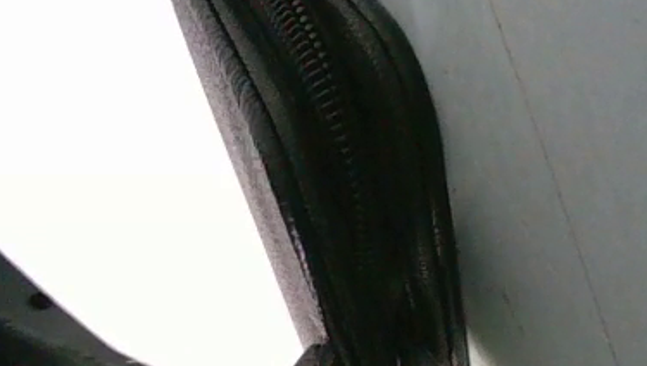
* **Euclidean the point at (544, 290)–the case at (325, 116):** 5.2 cm
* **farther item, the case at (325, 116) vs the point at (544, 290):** the case at (325, 116)
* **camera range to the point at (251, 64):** 14.3 cm
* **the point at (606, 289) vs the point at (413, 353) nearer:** the point at (606, 289)
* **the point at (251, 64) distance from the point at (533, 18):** 7.7 cm
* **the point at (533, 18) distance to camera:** 7.5 cm
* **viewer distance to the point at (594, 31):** 6.5 cm
